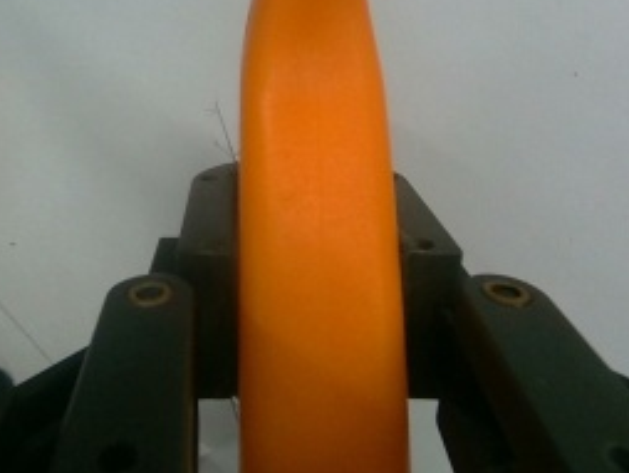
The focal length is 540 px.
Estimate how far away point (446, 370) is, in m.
0.08
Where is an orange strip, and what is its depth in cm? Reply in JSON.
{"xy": [323, 315], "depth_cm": 7.4}
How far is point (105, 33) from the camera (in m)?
0.22
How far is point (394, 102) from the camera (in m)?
0.20
